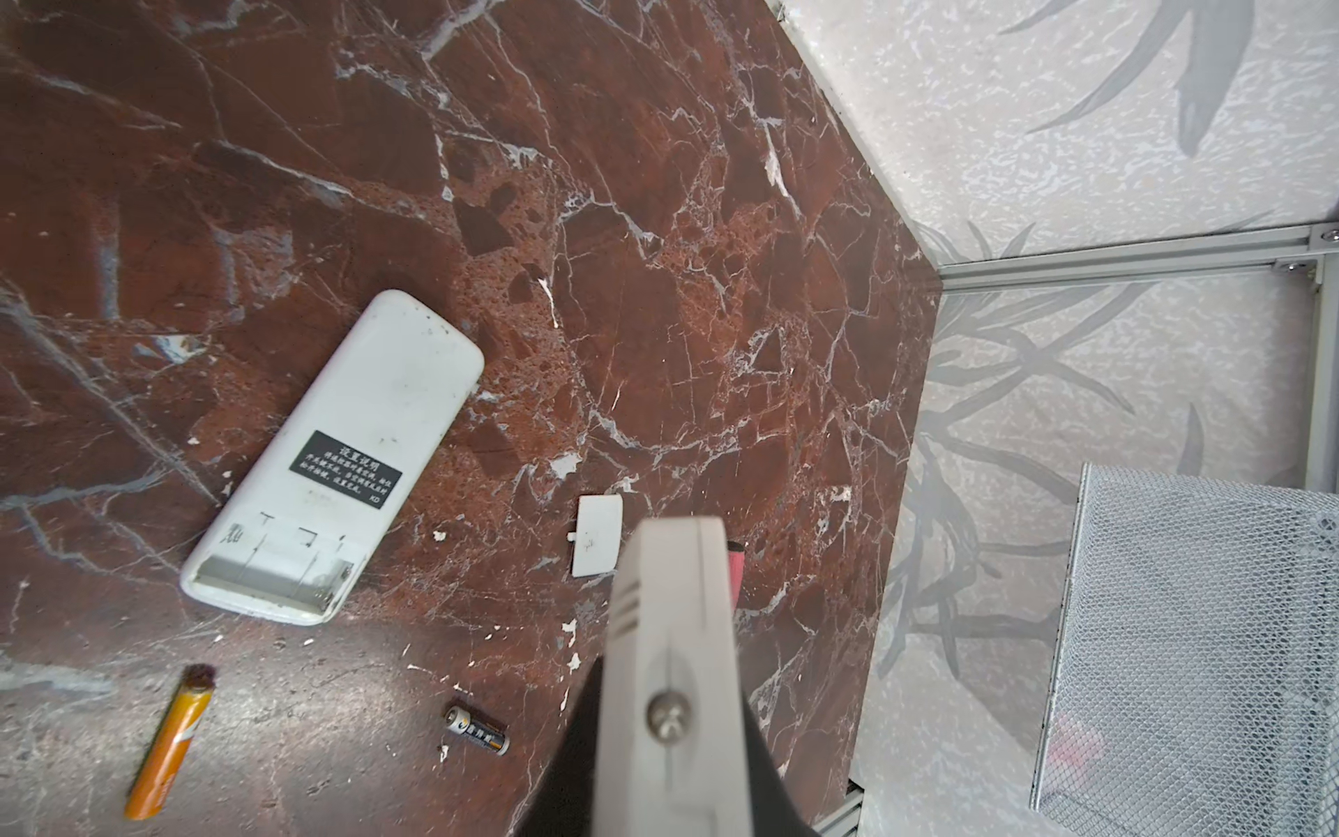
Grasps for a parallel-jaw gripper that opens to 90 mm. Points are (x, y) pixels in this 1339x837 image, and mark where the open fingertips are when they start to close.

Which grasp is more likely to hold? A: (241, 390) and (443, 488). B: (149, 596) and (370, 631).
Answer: A

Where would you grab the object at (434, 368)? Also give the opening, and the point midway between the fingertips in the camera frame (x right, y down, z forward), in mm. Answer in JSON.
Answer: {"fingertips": [[252, 404], [429, 490]], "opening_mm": 77, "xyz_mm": [-141, 15, 209]}

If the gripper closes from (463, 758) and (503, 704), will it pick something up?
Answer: Yes

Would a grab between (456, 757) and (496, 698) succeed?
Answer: Yes

